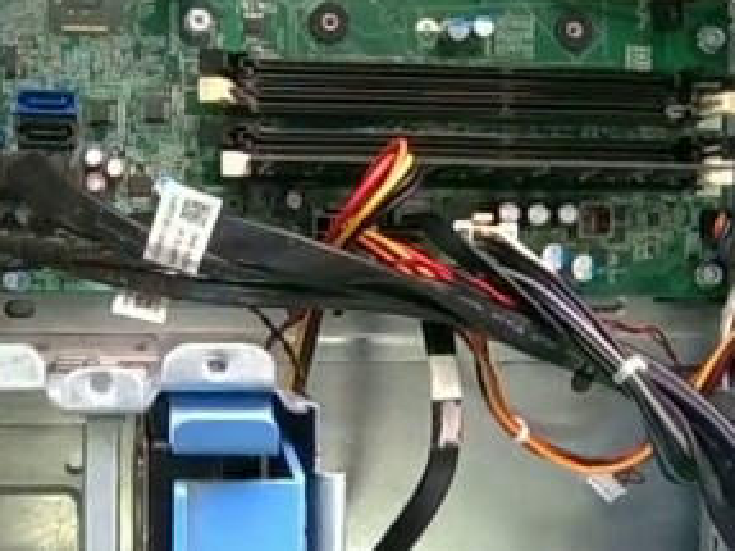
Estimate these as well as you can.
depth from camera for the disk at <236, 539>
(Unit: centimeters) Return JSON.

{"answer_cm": 15.5}

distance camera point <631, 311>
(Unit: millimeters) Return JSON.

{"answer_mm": 329}

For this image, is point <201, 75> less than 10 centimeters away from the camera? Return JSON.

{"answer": false}

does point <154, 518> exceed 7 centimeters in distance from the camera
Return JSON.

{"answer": true}

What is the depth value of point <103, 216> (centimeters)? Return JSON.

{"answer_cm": 22.7}

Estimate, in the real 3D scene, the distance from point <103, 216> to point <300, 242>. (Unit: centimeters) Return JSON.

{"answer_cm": 4.6}

